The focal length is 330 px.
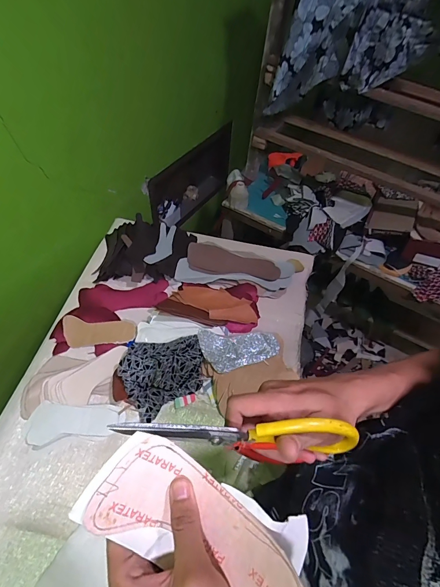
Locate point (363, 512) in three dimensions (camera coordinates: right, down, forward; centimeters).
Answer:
(13.4, 20.4, 30.4)

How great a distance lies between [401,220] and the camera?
114.5 cm

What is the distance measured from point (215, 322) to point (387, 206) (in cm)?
83.6

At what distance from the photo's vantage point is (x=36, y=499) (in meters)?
0.592

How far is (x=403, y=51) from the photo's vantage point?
767mm

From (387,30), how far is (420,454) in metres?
0.910

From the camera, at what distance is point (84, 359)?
2.472 ft

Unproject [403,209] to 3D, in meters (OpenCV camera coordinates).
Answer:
(0.655, -0.301, 1.165)

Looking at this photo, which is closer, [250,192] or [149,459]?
[149,459]

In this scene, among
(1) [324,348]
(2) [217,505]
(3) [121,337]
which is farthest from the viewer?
(1) [324,348]

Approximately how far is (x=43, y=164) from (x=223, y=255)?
720mm

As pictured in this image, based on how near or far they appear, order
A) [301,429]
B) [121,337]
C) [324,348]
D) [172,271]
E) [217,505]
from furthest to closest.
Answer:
1. [324,348]
2. [172,271]
3. [121,337]
4. [301,429]
5. [217,505]

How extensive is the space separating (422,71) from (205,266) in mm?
751

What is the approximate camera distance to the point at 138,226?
909mm

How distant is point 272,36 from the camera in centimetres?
103.0

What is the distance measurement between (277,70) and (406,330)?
116.0 centimetres

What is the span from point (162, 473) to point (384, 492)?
0.205m

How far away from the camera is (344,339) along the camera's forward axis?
5.526ft

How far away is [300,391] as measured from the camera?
304 millimetres

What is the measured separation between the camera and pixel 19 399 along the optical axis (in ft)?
2.246

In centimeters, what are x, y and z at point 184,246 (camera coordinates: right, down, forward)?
(-9.8, -12.9, 90.0)

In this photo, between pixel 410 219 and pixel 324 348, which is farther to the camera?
pixel 324 348
